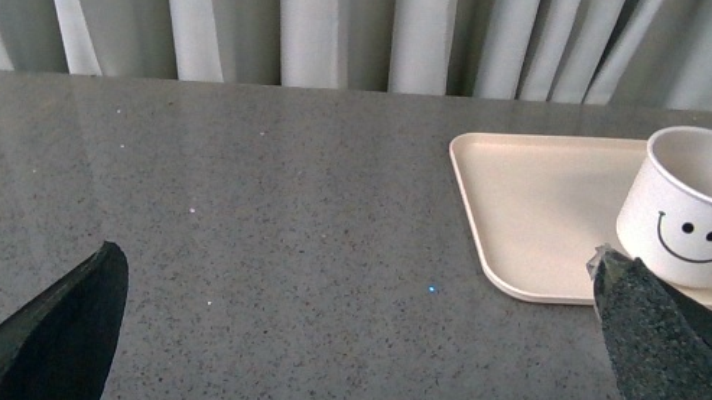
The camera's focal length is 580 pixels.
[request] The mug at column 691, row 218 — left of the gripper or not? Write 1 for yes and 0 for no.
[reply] 0
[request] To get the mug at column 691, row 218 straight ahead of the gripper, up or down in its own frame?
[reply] down
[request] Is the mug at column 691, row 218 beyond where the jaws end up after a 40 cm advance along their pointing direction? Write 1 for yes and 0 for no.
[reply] 0
